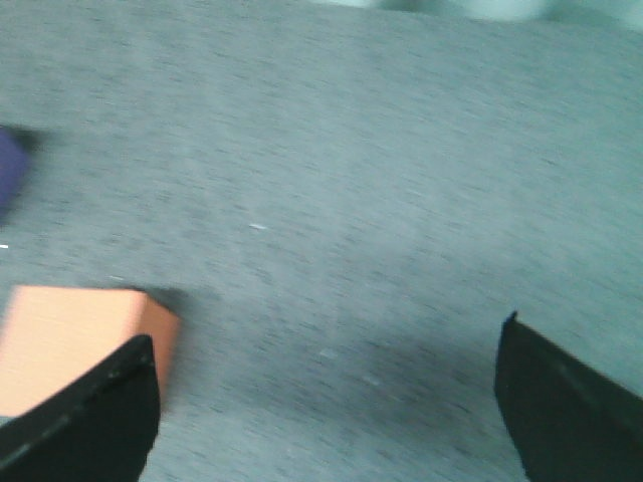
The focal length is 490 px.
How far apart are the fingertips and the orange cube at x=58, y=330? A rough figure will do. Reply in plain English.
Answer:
Right now, the orange cube at x=58, y=330 is 0.17 meters from the gripper tips.
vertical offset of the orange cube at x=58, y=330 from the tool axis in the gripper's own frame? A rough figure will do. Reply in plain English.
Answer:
In the end effector's frame, the vertical correction needed to align with the orange cube at x=58, y=330 is 0.06 meters down.
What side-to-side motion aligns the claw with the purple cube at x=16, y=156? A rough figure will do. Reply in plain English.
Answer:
In the left-right direction, the purple cube at x=16, y=156 is displaced from the claw by 0.21 meters to the left.
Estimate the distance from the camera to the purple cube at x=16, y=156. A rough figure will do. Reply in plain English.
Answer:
The distance from the camera to the purple cube at x=16, y=156 is 0.33 meters.
